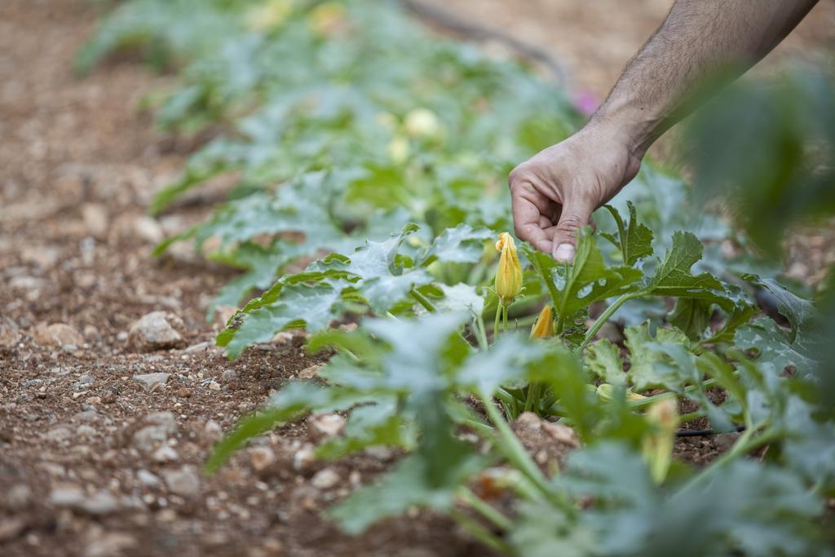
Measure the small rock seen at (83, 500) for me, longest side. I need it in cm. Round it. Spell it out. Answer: Six centimetres.
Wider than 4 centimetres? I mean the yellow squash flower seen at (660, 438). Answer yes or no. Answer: No.
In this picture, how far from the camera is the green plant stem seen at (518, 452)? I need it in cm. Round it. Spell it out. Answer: One hundred seven centimetres.
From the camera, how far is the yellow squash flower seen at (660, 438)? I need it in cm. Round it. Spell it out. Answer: One hundred six centimetres.
